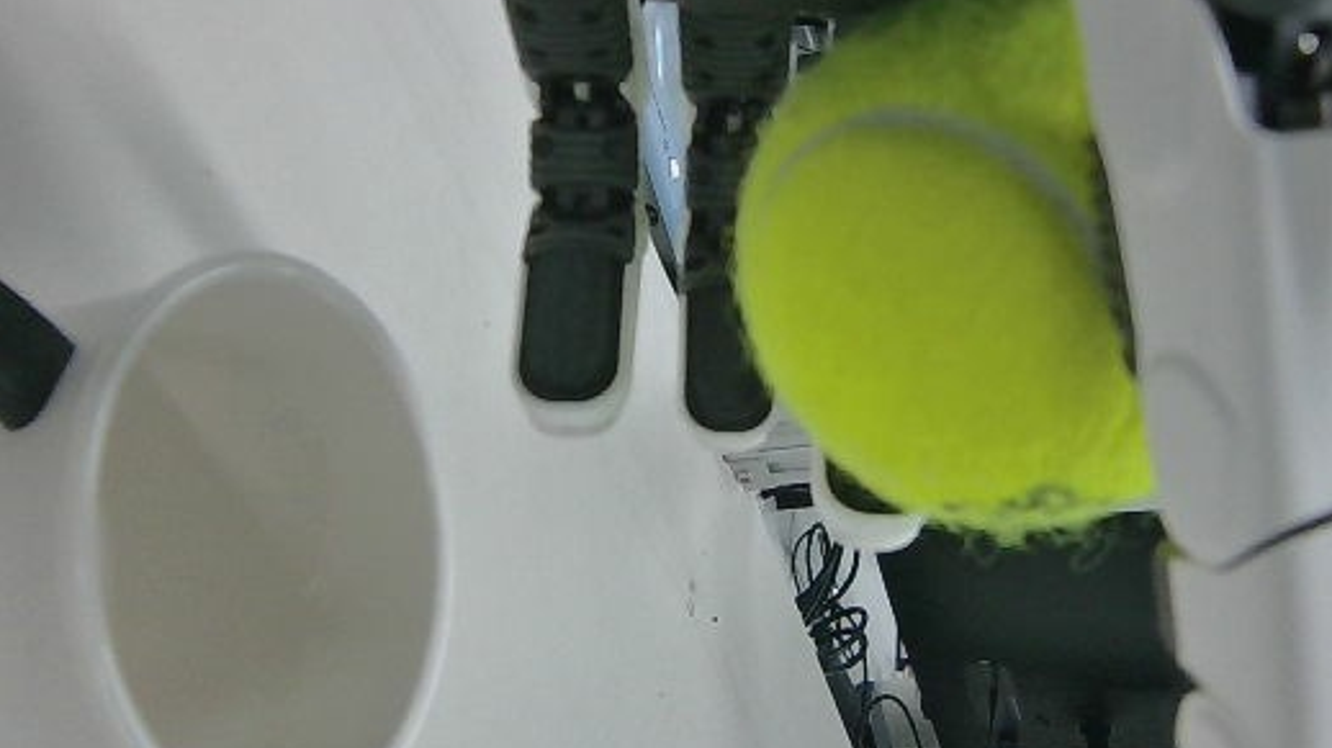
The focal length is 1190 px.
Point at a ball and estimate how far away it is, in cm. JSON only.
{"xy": [919, 245], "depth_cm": 10.4}
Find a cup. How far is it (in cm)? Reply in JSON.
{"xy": [83, 584], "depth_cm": 16.0}
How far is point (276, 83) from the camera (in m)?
0.35
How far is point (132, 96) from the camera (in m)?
0.29
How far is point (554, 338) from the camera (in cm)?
18.7
